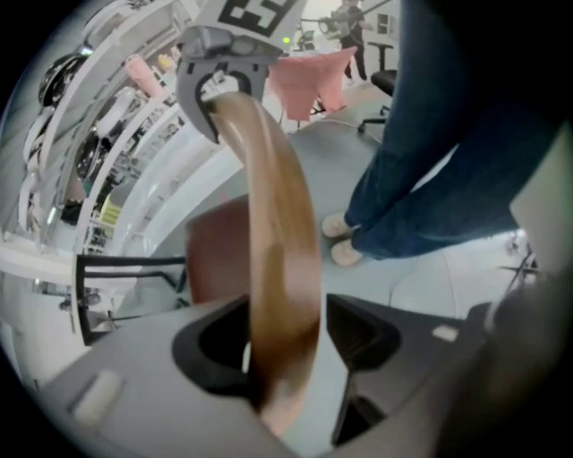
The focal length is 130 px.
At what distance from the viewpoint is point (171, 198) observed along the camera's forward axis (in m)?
1.251

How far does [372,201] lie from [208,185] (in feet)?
4.219

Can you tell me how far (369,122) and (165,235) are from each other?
6.781 feet

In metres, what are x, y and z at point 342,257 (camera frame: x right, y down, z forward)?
(0.275, 0.137, 0.632)

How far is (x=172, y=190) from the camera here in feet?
5.173

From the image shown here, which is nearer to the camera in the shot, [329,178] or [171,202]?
[329,178]

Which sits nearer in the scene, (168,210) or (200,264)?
(200,264)

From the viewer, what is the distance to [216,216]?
401mm

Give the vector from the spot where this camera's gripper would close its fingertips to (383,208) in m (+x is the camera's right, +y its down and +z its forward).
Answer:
(0.322, -0.124, 0.290)

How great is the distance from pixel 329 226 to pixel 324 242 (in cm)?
9.1

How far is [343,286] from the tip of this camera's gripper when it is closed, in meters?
0.630

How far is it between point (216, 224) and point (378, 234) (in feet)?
1.722

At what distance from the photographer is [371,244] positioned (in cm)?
45.3

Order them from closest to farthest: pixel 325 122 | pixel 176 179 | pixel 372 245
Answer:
pixel 372 245 < pixel 325 122 < pixel 176 179

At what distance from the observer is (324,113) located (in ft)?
3.141

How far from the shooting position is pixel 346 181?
0.770 metres

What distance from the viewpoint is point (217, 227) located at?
15.37 inches

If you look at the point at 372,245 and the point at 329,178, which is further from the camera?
the point at 329,178

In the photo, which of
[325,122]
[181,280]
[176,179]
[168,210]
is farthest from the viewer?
[176,179]

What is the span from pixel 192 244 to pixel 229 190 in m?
0.649

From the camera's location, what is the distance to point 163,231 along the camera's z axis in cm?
110.7

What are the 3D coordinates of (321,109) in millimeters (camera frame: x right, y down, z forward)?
(310, -1067, 938)

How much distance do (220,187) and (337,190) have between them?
0.862 metres

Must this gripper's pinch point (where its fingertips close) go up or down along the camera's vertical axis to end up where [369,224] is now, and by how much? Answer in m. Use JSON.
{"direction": "up", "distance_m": 0.076}

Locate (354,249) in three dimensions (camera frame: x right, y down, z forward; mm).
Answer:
(326, 95, 610)

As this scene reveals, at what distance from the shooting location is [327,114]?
953 millimetres

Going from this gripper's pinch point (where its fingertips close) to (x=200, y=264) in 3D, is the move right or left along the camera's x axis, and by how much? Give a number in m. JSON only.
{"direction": "left", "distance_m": 0.286}
